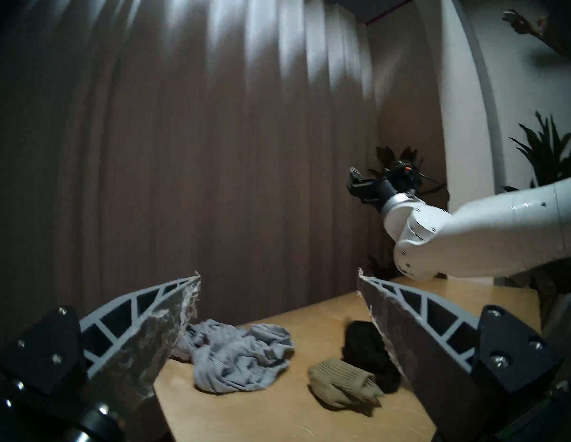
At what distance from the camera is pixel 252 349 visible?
378 millimetres

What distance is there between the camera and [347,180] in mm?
1591

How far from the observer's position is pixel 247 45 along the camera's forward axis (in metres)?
1.213

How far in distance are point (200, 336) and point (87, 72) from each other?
1.063m

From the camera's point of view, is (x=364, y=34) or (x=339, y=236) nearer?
(x=339, y=236)

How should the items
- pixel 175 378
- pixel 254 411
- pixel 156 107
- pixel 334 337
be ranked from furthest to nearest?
1. pixel 156 107
2. pixel 334 337
3. pixel 175 378
4. pixel 254 411

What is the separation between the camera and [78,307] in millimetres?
719

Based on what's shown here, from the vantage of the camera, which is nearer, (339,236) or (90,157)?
(90,157)

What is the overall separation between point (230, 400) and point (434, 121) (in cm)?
202.0

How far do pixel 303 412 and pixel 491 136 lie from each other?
58.89 inches

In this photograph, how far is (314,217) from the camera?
4.674ft

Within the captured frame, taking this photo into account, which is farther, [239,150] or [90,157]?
[239,150]

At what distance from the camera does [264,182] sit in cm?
125.4

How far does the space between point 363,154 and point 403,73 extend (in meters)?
0.829

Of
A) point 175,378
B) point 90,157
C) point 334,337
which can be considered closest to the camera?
point 175,378

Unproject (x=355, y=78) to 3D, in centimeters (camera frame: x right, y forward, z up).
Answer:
(55.7, 170.2, 112.2)

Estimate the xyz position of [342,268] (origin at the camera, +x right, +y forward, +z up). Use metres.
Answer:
(0.384, 1.539, -0.319)

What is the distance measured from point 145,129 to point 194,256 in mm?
587

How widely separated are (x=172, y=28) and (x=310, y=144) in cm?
98.6

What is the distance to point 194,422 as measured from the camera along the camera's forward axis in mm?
255

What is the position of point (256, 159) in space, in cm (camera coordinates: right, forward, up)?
(-16.2, 124.6, 33.8)

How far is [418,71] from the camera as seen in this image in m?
1.654

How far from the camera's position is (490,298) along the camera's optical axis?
0.705 metres
